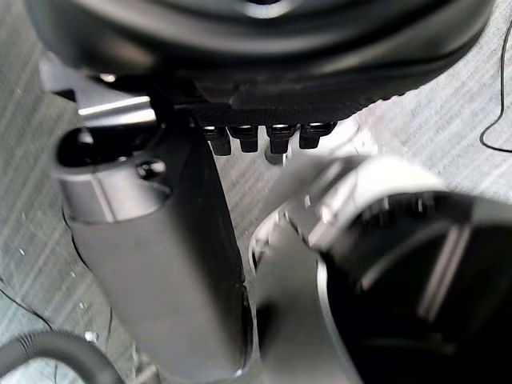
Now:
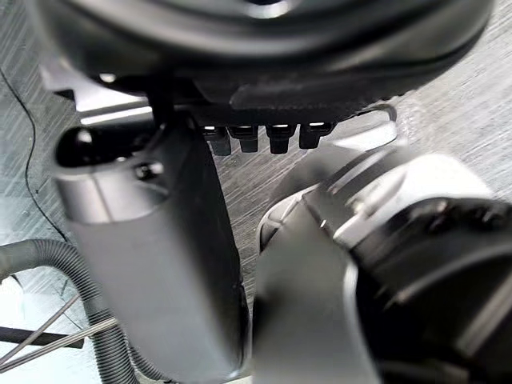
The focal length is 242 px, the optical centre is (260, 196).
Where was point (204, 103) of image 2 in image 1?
on the gripper
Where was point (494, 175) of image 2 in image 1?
[434, 142]
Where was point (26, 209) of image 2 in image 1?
out of view
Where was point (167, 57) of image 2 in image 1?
on the gripper
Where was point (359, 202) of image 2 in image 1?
[325, 214]
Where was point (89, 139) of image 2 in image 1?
on the gripper
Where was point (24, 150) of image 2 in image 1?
out of view
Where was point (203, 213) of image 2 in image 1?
on the gripper
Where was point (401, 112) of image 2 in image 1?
hidden
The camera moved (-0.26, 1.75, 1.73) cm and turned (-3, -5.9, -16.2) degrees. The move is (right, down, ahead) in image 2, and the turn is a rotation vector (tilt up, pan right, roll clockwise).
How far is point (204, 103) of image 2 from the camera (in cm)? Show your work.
In image 1: it moves with the camera, so can't triangulate
Depth ~ 6.9 cm
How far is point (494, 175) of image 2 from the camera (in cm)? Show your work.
In image 1: (434, 142)
Lens distortion: small
With the camera's turn undone = (434, 142) rotated by (3, 5.9, 16.2) degrees = (488, 183)
Parallax in y = 183 - 175 = 8 px, too small to triangulate
Depth ~ 50.2 cm
